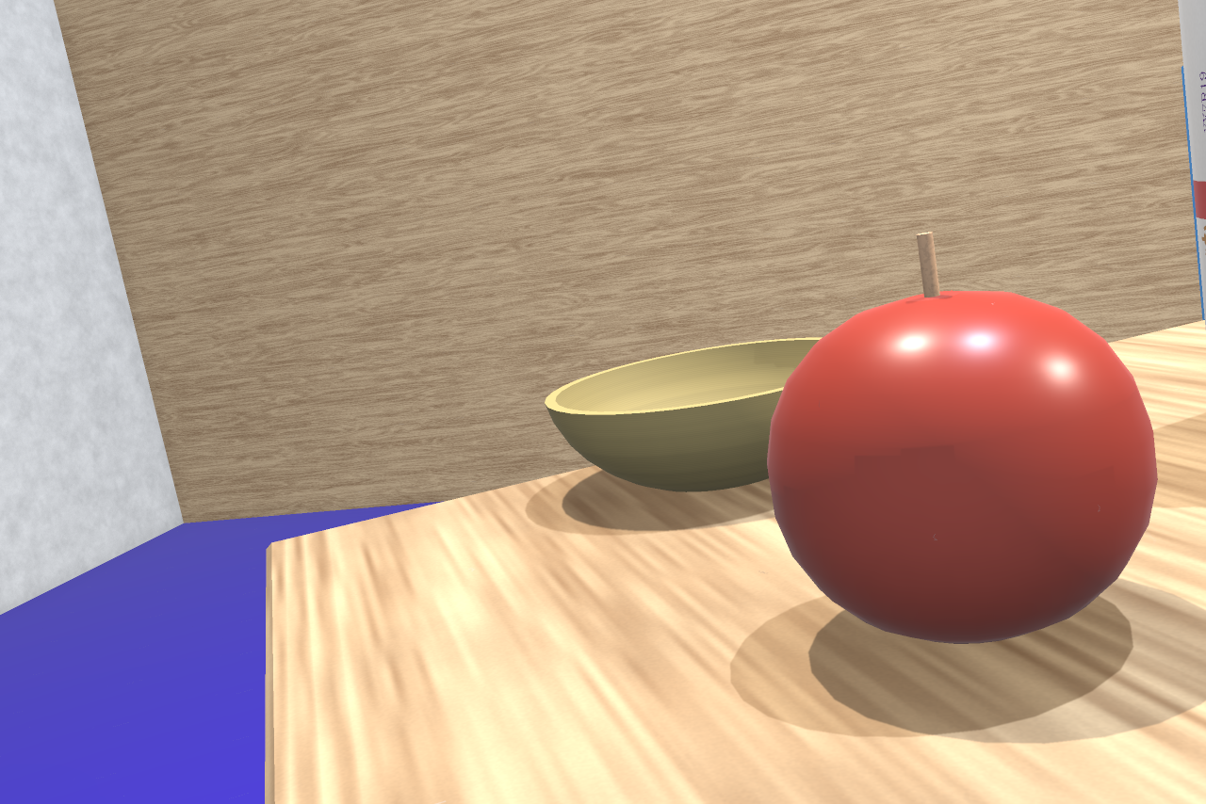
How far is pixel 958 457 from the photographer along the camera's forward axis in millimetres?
166

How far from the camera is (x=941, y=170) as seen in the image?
324.2 centimetres

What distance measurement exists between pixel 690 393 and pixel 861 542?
0.624 feet

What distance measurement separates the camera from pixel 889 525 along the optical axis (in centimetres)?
17.1

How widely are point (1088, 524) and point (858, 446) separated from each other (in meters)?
0.03

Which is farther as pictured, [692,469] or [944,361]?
[692,469]

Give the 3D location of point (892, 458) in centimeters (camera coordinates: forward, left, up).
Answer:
(17.0, -4.2, -0.8)

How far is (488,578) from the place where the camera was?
0.888 ft

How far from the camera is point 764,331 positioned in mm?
3500

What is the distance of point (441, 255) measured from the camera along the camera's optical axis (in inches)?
148.64

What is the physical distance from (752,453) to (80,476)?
4033 mm

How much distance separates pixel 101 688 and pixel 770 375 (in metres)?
2.79

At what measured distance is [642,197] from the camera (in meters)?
3.52

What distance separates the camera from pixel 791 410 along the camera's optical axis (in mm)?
188

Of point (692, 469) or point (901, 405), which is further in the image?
point (692, 469)

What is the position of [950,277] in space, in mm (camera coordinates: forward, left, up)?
(3299, -970, 349)

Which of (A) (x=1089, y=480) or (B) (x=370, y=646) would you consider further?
(B) (x=370, y=646)
